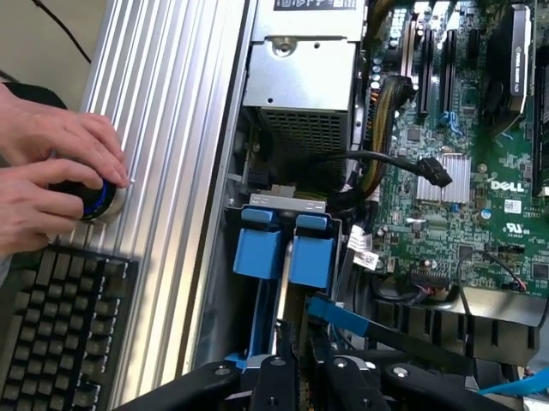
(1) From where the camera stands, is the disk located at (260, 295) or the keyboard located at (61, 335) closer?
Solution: That's the disk.
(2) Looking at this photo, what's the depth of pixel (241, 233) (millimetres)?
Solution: It's 194 millimetres away.
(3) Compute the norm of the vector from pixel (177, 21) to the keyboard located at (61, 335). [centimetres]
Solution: It comes to 39.6 centimetres.
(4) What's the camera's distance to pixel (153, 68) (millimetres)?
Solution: I'd estimate 427 millimetres.
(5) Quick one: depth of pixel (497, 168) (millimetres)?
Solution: Maybe 305 millimetres.
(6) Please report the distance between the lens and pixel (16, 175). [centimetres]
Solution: Roughly 29.6 centimetres.
